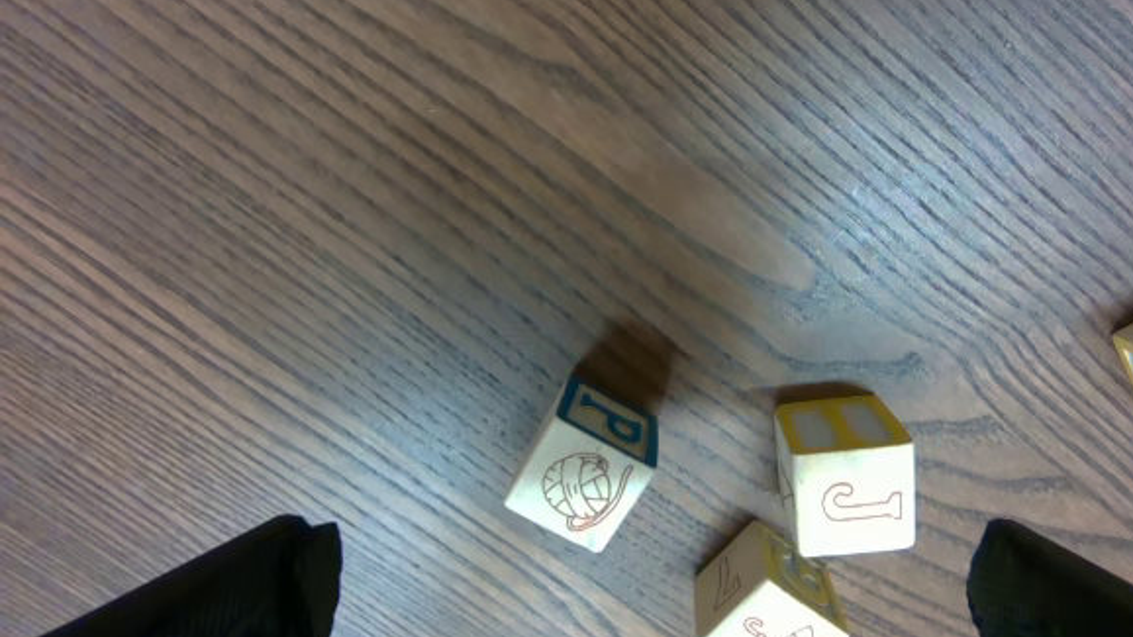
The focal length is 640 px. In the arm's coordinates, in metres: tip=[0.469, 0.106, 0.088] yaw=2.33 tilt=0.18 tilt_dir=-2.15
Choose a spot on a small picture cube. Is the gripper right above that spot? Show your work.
Small picture cube: pixel (591, 465)
Where the gripper would land: (640, 357)
Error right in the picture ≈ -0.012 m
Error up in the picture ≈ -0.019 m
Picture right, in the arm's axes = (cos(yaw), sin(yaw)) = (cos(2.33), sin(2.33)) = (-0.688, 0.725)
Picture up, in the arm's axes = (-sin(yaw), cos(yaw)) = (-0.725, -0.688)
Move = error right · picture right + error up · picture up = -0.012 · (-0.688, 0.725) + (-0.019) · (-0.725, -0.688) = (0.022, 0.004) m
Target = tip + move = (0.469, 0.106) + (0.022, 0.004) = (0.491, 0.110) m
Distance to move = √(0.022² + 0.004²) = 0.022 m
Lined up (within 0.02 m)? 0.022 ≥ 0.02, so no
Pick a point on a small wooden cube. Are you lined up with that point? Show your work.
Small wooden cube: pixel (773, 630)
Where the gripper would land: (640, 357)
Error right in the picture ≈ 0.038 m
Error up in the picture ≈ -0.068 m
Picture right, in the arm's axes = (cos(yaw), sin(yaw)) = (cos(2.33), sin(2.33)) = (-0.688, 0.725)
Picture up, in the arm's axes = (-sin(yaw), cos(yaw)) = (-0.725, -0.688)
Move = error right · picture right + error up · picture up = 0.038 · (-0.688, 0.725) + (-0.068) · (-0.725, -0.688) = (0.023, 0.074) m
Target = tip + move = (0.469, 0.106) + (0.023, 0.074) = (0.492, 0.180) m
Distance to move = √(0.023² + 0.074²) = 0.077 m
Lined up (within 0.02 m)? 0.077 ≥ 0.02, so no
